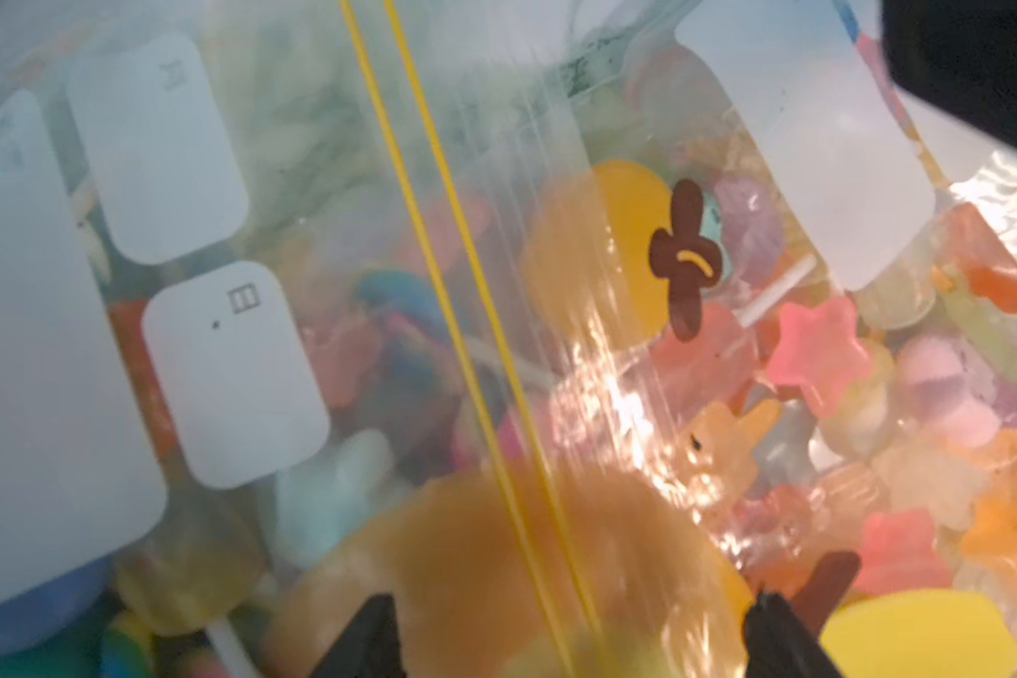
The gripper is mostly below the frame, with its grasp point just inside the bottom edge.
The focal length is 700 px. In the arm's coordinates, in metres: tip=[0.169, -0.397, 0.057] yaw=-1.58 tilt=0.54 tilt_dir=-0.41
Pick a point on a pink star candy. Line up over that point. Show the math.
Pink star candy: pixel (818, 362)
Where the gripper would land: (509, 514)
Gap right in the image ≈ 0.057 m
Gap up in the image ≈ 0.029 m
Image right, in the arm's axes = (cos(yaw), sin(yaw)) = (cos(-1.58), sin(-1.58)) = (-0.009, -1.000)
Image up, in the arm's axes = (-sin(yaw), cos(yaw)) = (1.000, -0.009)
Move = gap right × image right + gap up × image up = 0.057 × (-0.009, -1.000) + 0.029 × (1.000, -0.009) = (0.028, -0.057) m
New position = tip + move = (0.169, -0.397) + (0.028, -0.057) = (0.197, -0.454) m
Length of the move = √(0.028² + (-0.057)²) = 0.064 m
Already lined up (within 0.02 m)? 0.064 ≥ 0.02, so no
